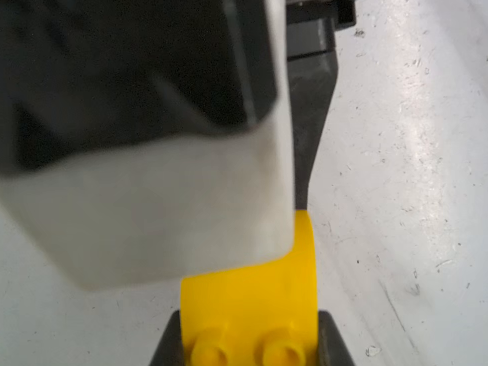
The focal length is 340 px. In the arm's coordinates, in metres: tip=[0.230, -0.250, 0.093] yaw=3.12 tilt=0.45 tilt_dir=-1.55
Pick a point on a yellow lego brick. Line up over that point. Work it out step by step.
Yellow lego brick: at (248, 311)
Where the gripper would land: (260, 327)
Error right in the image ≈ -0.002 m
Error up in the image ≈ 0.015 m
Image right, in the arm's axes = (cos(yaw), sin(yaw)) = (cos(3.12), sin(3.12)) = (-1.000, 0.022)
Image up, in the arm's axes = (-sin(yaw), cos(yaw)) = (-0.022, -1.000)
Move = error right · image right + error up · image up = -0.002 · (-1.000, 0.022) + 0.015 · (-0.022, -1.000) = (0.002, -0.015) m
Target = tip + move = (0.230, -0.250) + (0.002, -0.015) = (0.232, -0.265) m
Length of the move = √(0.002² + (-0.015)²) = 0.015 m
Lined up before the move (within 0.02 m)? 0.015 < 0.02, so yes
